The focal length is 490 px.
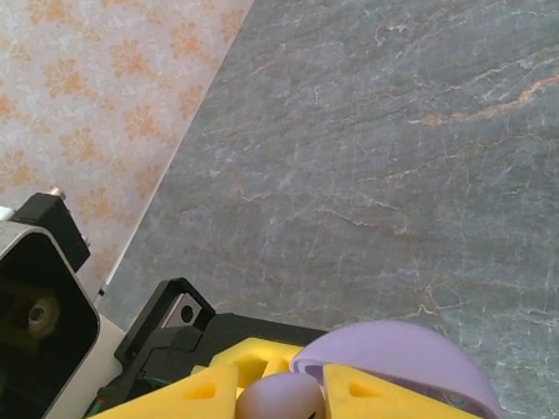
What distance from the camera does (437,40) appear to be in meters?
0.447

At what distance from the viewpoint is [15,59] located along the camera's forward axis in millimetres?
617

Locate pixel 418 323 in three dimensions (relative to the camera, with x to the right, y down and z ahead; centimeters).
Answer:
(10.2, 8.3, 35.8)

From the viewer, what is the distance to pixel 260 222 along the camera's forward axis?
51.7 centimetres

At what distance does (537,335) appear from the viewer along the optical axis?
30.3 cm

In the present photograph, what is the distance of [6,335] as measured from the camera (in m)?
0.104

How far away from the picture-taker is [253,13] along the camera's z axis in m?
0.700

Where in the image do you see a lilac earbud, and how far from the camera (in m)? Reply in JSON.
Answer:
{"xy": [282, 412], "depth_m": 0.082}

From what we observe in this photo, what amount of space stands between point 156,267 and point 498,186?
41.8 centimetres

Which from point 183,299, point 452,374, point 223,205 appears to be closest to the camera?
point 452,374

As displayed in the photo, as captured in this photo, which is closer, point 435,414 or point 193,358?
point 435,414

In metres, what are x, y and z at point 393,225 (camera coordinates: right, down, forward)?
(0.094, 0.013, 0.405)

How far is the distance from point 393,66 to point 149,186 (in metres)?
0.449

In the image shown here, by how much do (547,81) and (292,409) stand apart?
364 mm

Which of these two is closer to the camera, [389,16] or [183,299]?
[183,299]

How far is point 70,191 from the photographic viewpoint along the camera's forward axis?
704 mm

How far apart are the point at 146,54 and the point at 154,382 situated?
66.0cm

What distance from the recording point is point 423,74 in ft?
1.456
